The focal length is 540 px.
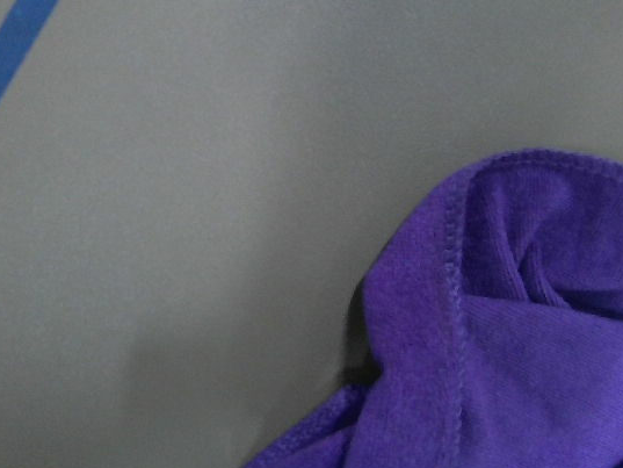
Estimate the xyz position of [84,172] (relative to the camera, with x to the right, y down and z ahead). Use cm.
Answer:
(-6.7, -1.8, 15.8)

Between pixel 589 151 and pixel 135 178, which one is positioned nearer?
pixel 135 178

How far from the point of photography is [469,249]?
16.8 cm

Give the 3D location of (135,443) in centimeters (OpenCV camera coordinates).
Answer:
(-5.4, 6.4, 16.5)

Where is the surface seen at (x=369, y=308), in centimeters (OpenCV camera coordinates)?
(1.7, 2.2, 16.1)

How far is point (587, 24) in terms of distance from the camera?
7.25 inches

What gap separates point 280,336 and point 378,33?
0.334ft

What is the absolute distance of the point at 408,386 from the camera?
0.150 meters

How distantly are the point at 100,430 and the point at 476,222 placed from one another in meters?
0.131

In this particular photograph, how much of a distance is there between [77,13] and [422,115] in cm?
11.0

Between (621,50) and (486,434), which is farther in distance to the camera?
(621,50)

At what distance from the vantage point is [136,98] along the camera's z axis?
0.524ft

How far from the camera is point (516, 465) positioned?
166mm

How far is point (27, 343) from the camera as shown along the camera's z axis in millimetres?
158

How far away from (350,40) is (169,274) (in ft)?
0.305

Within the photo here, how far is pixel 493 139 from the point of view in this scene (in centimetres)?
18.1

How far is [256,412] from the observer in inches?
6.74

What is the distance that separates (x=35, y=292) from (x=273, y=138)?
0.084 meters

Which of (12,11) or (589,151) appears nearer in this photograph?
(12,11)

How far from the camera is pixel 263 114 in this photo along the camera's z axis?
0.166 m

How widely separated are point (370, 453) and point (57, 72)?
14.0cm
